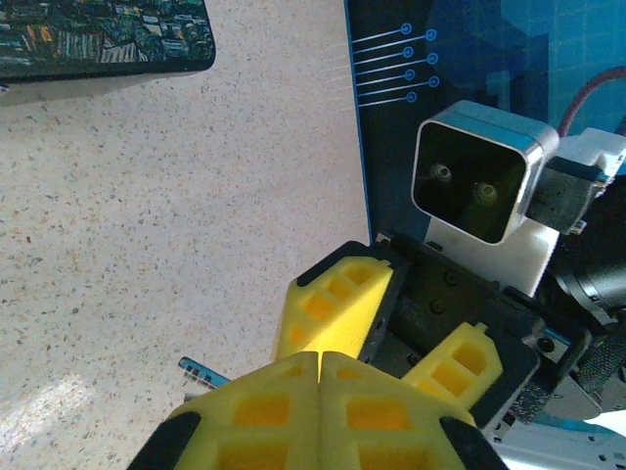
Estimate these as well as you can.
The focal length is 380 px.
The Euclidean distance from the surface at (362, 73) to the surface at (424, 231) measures 310 millimeters.
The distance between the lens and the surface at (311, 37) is 512 millimeters.
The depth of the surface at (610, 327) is 205 millimeters.
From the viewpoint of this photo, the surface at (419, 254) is 168 millimeters away.
